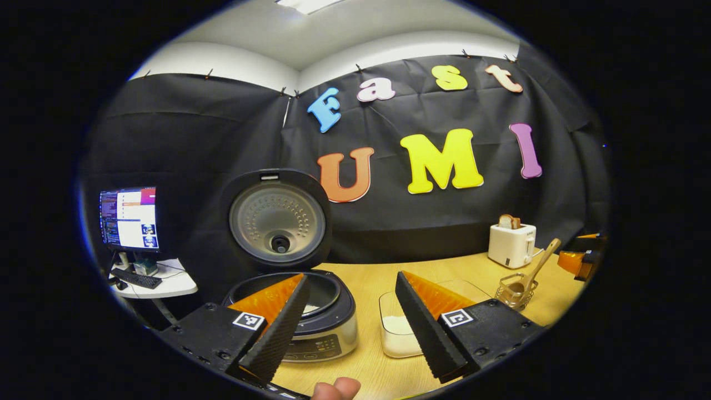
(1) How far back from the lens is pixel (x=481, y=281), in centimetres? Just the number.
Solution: 39.4
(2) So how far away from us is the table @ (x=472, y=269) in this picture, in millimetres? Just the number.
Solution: 497
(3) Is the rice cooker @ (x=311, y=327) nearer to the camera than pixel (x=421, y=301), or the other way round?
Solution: pixel (x=421, y=301)
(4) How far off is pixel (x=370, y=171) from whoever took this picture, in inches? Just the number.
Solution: 31.2
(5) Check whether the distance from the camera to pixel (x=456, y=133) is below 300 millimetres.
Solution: no
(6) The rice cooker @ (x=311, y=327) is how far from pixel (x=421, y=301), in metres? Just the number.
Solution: 0.152
